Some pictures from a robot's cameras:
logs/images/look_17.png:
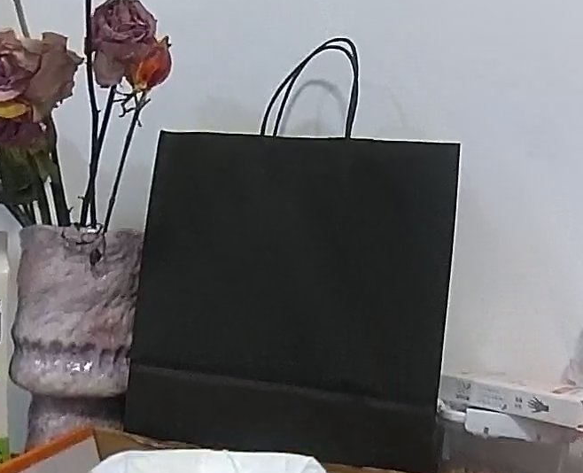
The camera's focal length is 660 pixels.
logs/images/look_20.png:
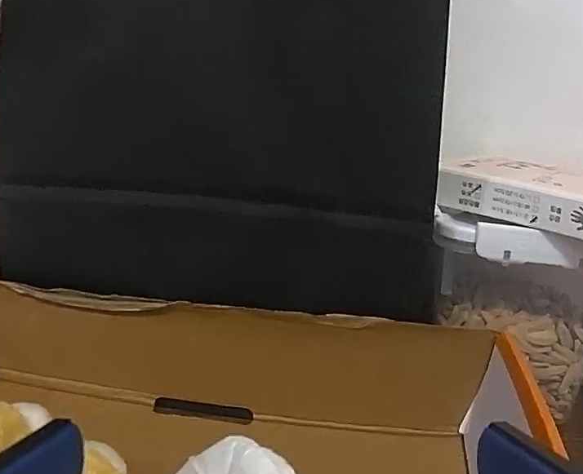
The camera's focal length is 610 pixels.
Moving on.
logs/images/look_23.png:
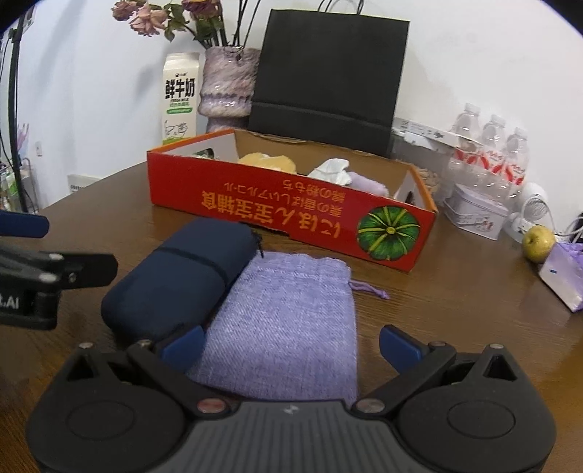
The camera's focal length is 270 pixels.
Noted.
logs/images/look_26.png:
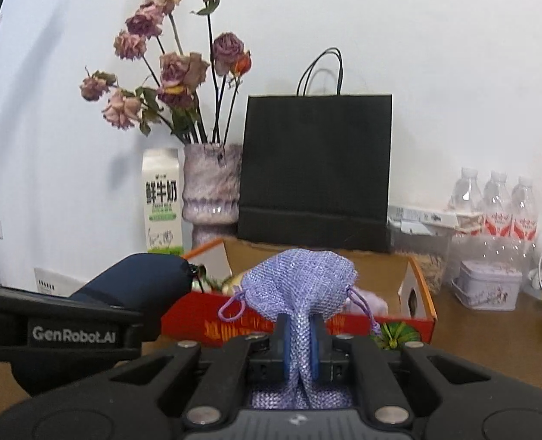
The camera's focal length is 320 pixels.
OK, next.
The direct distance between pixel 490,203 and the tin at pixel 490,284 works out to 180 millimetres.
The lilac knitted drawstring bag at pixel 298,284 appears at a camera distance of 161 millimetres.
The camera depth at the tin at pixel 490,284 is 416 millimetres.
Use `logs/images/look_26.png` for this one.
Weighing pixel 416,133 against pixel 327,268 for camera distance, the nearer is pixel 327,268.
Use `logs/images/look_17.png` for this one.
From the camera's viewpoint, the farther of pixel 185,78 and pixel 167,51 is pixel 185,78.
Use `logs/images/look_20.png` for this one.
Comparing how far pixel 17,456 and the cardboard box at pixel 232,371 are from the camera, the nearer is pixel 17,456.
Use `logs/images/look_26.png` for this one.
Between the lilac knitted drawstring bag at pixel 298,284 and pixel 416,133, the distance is 516 millimetres.
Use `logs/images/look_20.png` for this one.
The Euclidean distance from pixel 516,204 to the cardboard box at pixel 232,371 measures 181 millimetres.
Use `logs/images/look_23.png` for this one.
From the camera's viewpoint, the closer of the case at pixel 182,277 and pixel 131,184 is the case at pixel 182,277.
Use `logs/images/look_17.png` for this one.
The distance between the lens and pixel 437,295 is 486 millimetres.
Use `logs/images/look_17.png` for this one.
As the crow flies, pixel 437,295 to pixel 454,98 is 231 millimetres.
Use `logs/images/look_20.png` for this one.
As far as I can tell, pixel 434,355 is 318 millimetres from the camera.
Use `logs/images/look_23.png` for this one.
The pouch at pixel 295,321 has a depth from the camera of 184 millimetres.
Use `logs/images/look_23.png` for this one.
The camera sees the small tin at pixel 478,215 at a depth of 380 millimetres.
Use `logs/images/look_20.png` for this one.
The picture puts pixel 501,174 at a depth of 323 millimetres.
